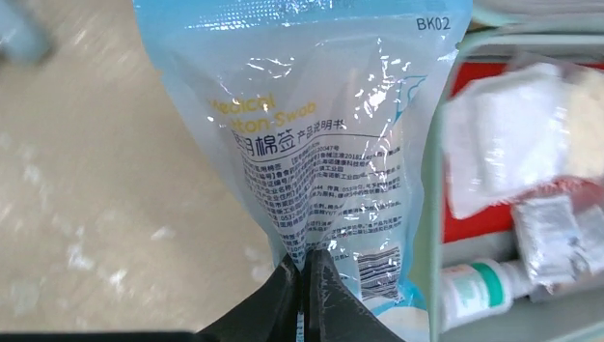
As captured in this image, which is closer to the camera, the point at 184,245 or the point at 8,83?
the point at 8,83

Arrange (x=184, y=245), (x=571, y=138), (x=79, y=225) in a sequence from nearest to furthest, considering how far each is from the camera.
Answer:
(x=79, y=225), (x=184, y=245), (x=571, y=138)

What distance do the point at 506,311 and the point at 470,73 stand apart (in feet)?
0.60

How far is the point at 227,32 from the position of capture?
0.352 feet

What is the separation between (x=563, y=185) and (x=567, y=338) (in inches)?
4.71

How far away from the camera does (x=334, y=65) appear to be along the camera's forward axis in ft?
0.37

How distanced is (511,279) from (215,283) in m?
0.22

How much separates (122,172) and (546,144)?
291mm

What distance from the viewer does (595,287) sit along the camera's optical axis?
320 mm

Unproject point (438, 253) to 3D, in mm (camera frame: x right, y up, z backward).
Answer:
(79, -47, -232)

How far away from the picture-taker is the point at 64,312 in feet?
0.84

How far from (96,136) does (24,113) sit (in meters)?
0.04

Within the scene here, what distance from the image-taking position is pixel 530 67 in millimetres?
296

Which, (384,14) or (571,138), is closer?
(384,14)

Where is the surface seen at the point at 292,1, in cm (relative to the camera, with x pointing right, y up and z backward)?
(-0.2, 4.3, -10.7)

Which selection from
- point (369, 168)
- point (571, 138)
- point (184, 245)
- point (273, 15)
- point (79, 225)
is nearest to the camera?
point (273, 15)

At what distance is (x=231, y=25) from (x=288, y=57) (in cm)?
1.6

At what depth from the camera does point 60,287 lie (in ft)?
0.83

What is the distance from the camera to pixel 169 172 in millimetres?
261

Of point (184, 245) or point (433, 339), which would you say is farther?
point (184, 245)

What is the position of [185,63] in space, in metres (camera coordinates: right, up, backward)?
(-0.029, 0.027, -0.108)

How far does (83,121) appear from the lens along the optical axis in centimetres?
24.2

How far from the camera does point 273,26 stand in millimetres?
108
